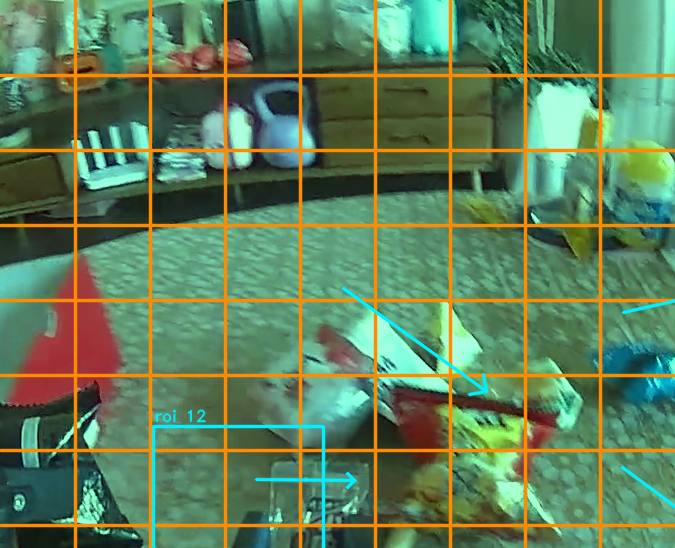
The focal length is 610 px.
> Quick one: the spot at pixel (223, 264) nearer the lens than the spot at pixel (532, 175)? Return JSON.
{"answer": true}
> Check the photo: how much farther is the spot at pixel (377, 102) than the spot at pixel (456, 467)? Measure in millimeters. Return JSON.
{"answer_mm": 1408}
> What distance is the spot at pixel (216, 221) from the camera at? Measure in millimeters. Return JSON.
{"answer_mm": 751}
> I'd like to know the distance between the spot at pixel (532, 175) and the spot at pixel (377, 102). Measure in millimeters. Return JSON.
{"answer_mm": 523}
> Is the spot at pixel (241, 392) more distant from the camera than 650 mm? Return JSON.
{"answer": false}
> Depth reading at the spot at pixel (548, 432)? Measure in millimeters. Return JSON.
{"answer_mm": 346}
